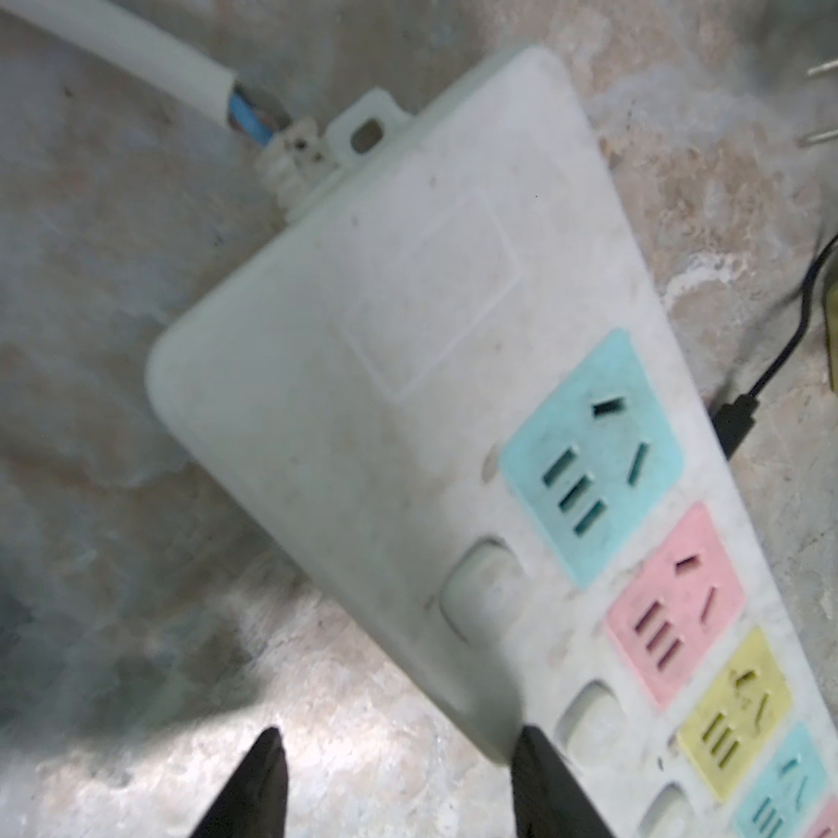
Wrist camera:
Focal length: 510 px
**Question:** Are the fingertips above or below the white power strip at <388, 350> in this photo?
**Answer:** below

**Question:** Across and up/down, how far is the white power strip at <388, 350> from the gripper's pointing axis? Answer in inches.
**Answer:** left: 0.1 inches, up: 2.7 inches

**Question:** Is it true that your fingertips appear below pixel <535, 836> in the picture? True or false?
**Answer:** false

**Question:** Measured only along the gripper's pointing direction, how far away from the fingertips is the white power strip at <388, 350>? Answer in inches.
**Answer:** about 0.4 inches

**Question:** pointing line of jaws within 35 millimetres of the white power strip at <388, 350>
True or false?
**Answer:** false

